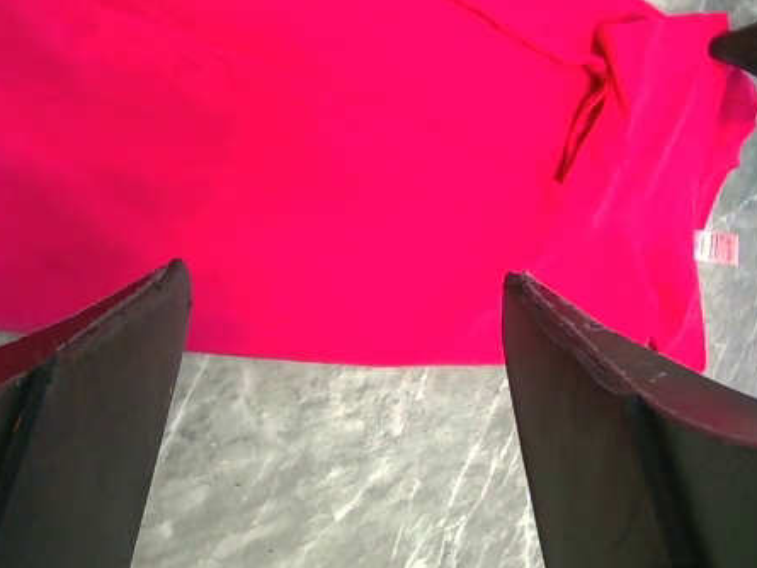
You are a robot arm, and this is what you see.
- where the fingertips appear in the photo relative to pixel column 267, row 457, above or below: above
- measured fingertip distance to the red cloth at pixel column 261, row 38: 15.6 cm
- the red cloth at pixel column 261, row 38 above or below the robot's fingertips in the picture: above
